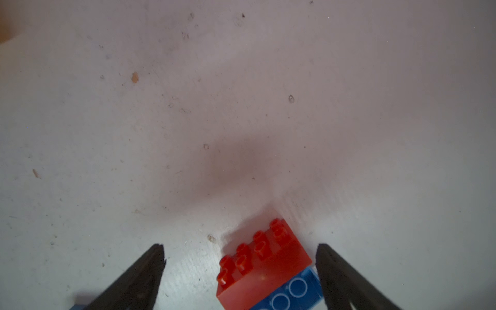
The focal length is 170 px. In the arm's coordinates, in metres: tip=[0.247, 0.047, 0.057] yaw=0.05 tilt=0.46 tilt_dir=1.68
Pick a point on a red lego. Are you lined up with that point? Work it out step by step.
Red lego: pixel (264, 265)
Spot straight below the gripper: (238, 219)
Gap right in the image ≈ 0.017 m
Gap up in the image ≈ -0.019 m
Image right, in the arm's axes = (cos(yaw), sin(yaw)) = (cos(0.05), sin(0.05)) = (0.999, 0.050)
Image up, in the arm's axes = (-sin(yaw), cos(yaw)) = (-0.050, 0.999)
Move = gap right × image right + gap up × image up = 0.017 × (0.999, 0.050) + (-0.019) × (-0.050, 0.999) = (0.018, -0.018) m
Goal = tip + move = (0.247, 0.047) + (0.018, -0.018) = (0.265, 0.029) m
Distance to move = √(0.018² + (-0.018)²) = 0.025 m
Lined up (within 0.02 m)? 0.025 ≥ 0.02, so no
